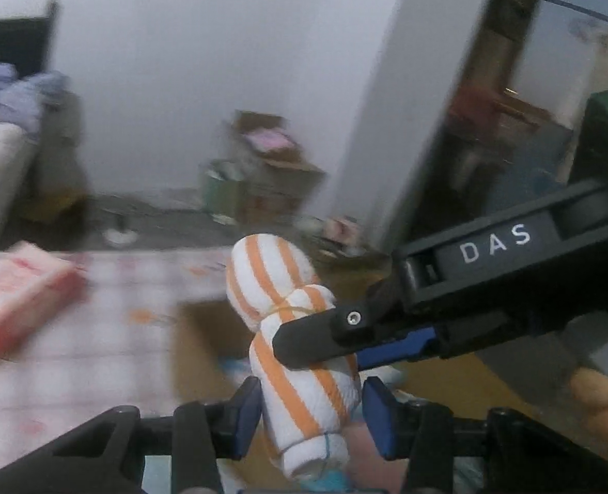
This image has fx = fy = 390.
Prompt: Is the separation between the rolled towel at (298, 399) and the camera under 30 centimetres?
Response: yes

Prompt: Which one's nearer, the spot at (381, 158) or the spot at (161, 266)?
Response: the spot at (161, 266)

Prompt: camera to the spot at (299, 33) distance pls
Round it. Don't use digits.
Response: one hundred seventy-three centimetres

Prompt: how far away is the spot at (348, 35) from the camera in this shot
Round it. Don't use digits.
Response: one hundred fifty-two centimetres

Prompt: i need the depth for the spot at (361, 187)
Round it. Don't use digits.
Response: one hundred sixty-eight centimetres

